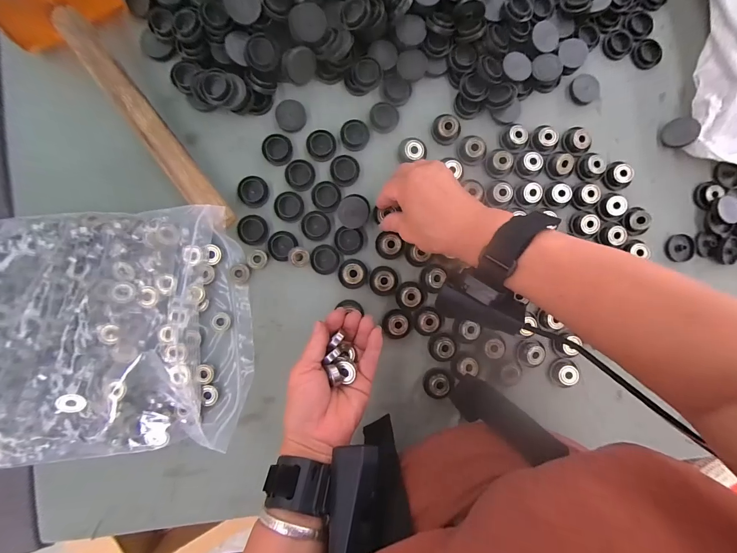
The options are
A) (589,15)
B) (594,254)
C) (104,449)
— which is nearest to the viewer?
(594,254)

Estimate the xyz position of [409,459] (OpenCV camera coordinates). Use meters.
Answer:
(0.035, 0.158, 0.287)

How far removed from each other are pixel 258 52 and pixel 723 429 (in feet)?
1.540

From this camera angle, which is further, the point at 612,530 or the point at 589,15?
the point at 589,15

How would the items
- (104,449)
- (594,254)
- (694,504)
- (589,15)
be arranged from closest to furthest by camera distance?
(694,504) < (594,254) < (104,449) < (589,15)

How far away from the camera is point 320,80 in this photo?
0.366m

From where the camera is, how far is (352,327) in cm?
31.8

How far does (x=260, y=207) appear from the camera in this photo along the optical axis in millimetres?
357

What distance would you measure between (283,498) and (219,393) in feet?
0.487

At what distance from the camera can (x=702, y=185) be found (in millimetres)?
392

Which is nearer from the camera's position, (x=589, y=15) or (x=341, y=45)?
(x=341, y=45)

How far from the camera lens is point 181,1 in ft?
1.088

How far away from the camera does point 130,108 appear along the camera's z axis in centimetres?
31.6

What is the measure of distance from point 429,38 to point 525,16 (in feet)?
0.361

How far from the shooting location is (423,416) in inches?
14.44

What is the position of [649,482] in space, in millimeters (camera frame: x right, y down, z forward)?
(128, 94, 151)

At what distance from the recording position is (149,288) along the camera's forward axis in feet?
1.084

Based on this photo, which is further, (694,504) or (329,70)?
(329,70)

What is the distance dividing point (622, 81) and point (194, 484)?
66.3 centimetres

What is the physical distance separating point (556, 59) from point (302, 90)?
280mm

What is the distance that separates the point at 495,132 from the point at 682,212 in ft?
0.797

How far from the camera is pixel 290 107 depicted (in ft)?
1.145

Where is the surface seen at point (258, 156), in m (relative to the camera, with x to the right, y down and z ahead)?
(-0.121, -0.132, 0.366)
